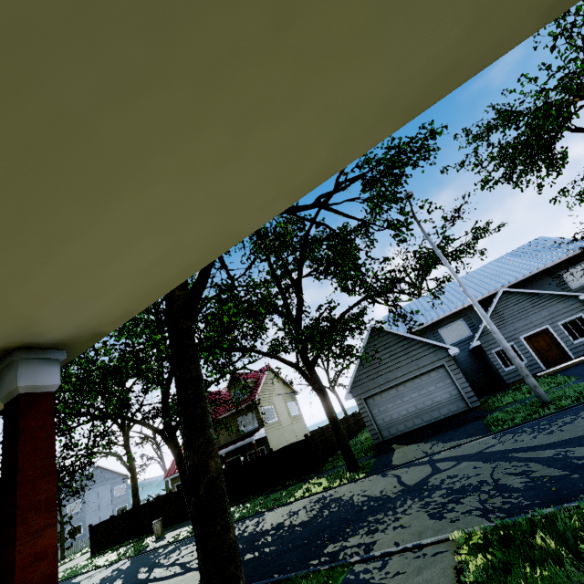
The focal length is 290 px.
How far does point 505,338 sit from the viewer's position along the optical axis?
19156 mm

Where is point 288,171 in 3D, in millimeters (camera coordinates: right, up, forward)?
(-11, 413, 997)

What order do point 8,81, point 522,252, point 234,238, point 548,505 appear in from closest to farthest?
point 8,81
point 234,238
point 548,505
point 522,252

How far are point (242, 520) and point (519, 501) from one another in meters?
13.3

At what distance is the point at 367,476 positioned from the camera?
12508mm

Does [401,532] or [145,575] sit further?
[145,575]

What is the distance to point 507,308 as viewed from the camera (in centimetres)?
1950

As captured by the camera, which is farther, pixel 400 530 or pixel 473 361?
pixel 473 361

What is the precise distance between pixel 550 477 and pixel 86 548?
152ft

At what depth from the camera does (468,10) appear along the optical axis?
0.76m

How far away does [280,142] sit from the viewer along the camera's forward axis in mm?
890

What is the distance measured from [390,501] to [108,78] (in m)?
10.8

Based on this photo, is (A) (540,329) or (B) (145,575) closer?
(B) (145,575)

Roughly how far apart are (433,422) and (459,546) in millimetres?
11739

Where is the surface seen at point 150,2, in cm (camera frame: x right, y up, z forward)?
(-26, 53, 54)

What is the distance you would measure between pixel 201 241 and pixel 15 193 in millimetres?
530

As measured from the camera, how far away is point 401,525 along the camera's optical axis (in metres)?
6.73

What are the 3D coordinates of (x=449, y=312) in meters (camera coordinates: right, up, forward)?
(12.47, -1.63, 23.12)

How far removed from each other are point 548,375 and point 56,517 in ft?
74.0

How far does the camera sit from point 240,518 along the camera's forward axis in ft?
48.2

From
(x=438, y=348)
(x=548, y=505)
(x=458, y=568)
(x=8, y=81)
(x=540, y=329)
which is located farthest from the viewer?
(x=540, y=329)

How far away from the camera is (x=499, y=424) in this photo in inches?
460

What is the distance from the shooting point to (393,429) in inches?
651
